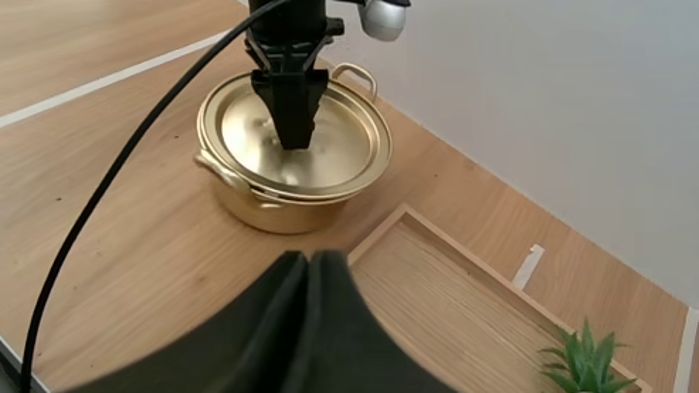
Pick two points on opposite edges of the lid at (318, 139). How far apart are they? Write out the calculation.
Physical span ≈ 16.7 cm
Opposite edges: (199, 132), (392, 144)
Span in the image = sqrt((392 - 199)^2 + (144 - 132)^2) = 193 px
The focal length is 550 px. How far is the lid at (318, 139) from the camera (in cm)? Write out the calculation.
Depth = focal length * physical span / span in the image = 550 * 16.7 / 193 = 47.6 cm
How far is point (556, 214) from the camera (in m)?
0.61
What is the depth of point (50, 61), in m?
0.56
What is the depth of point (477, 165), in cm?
64.2
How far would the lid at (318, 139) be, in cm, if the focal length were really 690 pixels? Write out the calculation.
Depth = focal length * physical span / span in the image = 690 * 16.7 / 193 = 59.7 cm
